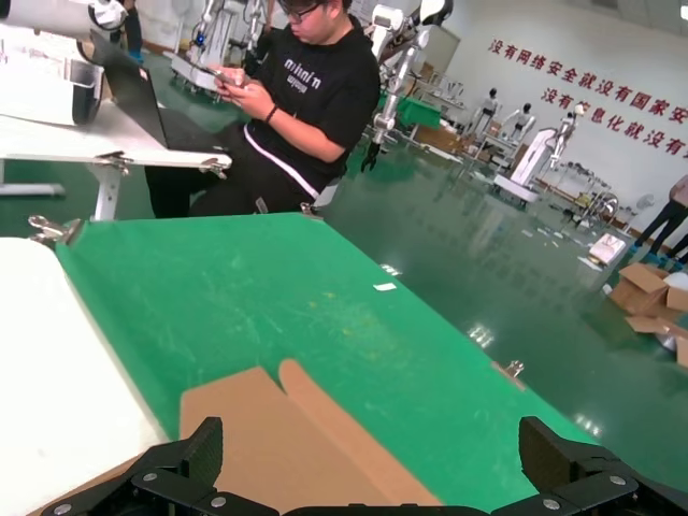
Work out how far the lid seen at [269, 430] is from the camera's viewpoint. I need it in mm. 476 mm
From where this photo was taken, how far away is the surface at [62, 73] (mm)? 1068 mm
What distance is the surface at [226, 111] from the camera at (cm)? 515.3 cm
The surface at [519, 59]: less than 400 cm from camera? No
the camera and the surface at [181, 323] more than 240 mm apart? Yes
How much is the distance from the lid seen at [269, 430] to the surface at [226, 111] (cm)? 528.1 cm
